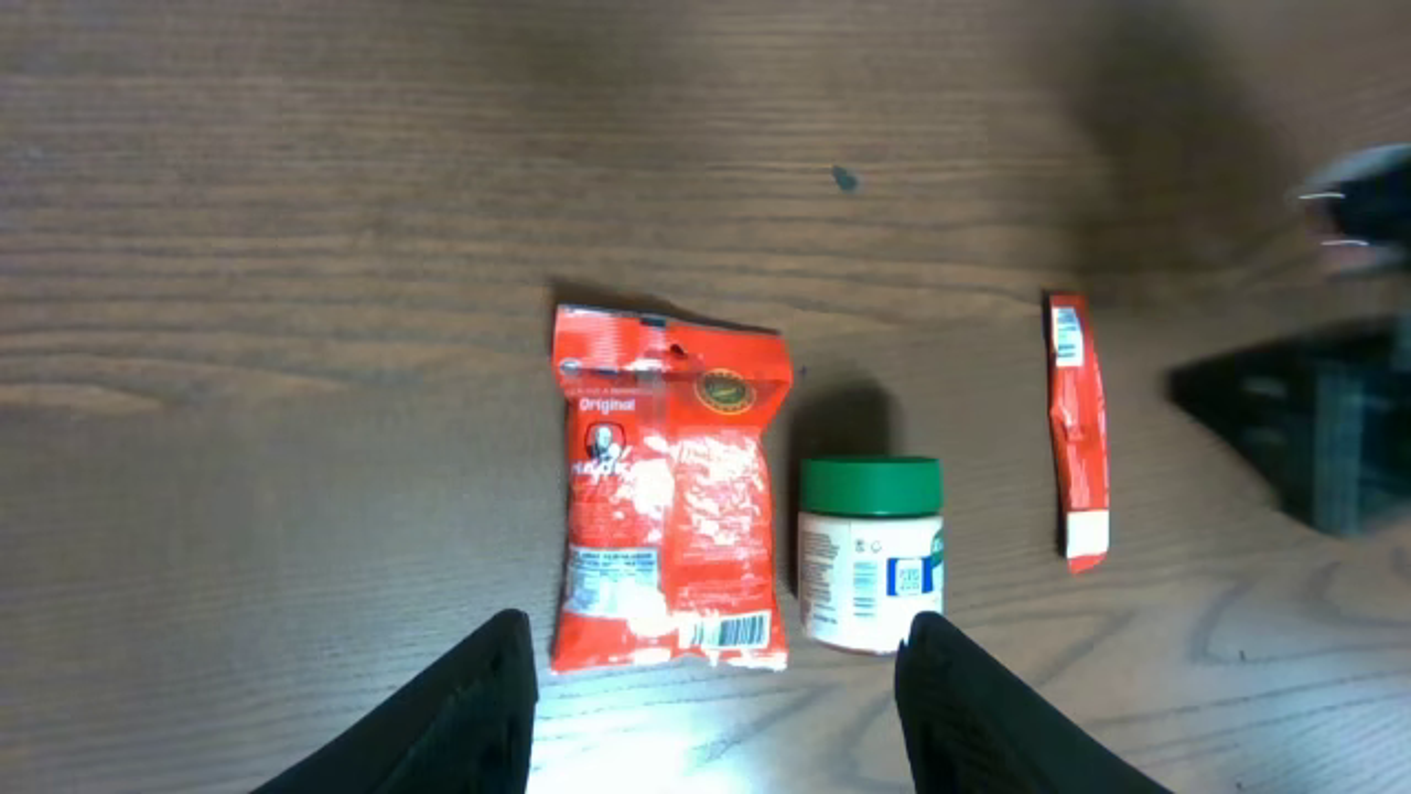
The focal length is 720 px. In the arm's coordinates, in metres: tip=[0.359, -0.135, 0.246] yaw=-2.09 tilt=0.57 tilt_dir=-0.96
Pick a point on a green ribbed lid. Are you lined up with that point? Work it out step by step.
Green ribbed lid: pixel (849, 486)
Spot straight below the gripper: (570, 501)
Error right in the image ≈ 0.119 m
Error up in the image ≈ 0.008 m
Image right, in the arm's axes = (cos(yaw), sin(yaw)) = (cos(-2.09), sin(-2.09)) = (-0.496, -0.868)
Image up, in the arm's axes = (-sin(yaw), cos(yaw)) = (0.868, -0.496)
Move = error right × image right + error up × image up = 0.119 × (-0.496, -0.868) + 0.008 × (0.868, -0.496) = (-0.052, -0.107) m
Goal = tip + move = (0.359, -0.135) + (-0.052, -0.107) = (0.307, -0.242) m
Distance to move = √((-0.052)² + (-0.107)²) = 0.119 m
Lined up (within 0.02 m)? 0.119 ≥ 0.02, so no
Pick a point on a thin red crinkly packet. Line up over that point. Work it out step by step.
Thin red crinkly packet: pixel (673, 384)
Spot straight below the gripper: (570, 501)
Error right in the image ≈ 0.045 m
Error up in the image ≈ 0.053 m
Image right, in the arm's axes = (cos(yaw), sin(yaw)) = (cos(-2.09), sin(-2.09)) = (-0.496, -0.868)
Image up, in the arm's axes = (-sin(yaw), cos(yaw)) = (0.868, -0.496)
Move = error right × image right + error up × image up = 0.045 × (-0.496, -0.868) + 0.053 × (0.868, -0.496) = (0.024, -0.065) m
Goal = tip + move = (0.359, -0.135) + (0.024, -0.065) = (0.383, -0.200) m
Distance to move = √(0.024² + (-0.065)²) = 0.069 m
Already lined up (within 0.02 m)? 0.069 ≥ 0.02, so no
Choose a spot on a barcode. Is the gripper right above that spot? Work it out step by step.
Barcode: pixel (1065, 316)
Spot straight below the gripper: (570, 501)
Error right in the image ≈ 0.280 m
Error up in the image ≈ 0.101 m
Image right, in the arm's axes = (cos(yaw), sin(yaw)) = (cos(-2.09), sin(-2.09)) = (-0.496, -0.868)
Image up, in the arm's axes = (-sin(yaw), cos(yaw)) = (0.868, -0.496)
Move = error right × image right + error up × image up = 0.280 × (-0.496, -0.868) + 0.101 × (0.868, -0.496) = (-0.051, -0.293) m
Goal = tip + move = (0.359, -0.135) + (-0.051, -0.293) = (0.308, -0.428) m
Distance to move = √((-0.051)² + (-0.293)²) = 0.297 m
Lined up (within 0.02 m)? 0.297 ≥ 0.02, so no
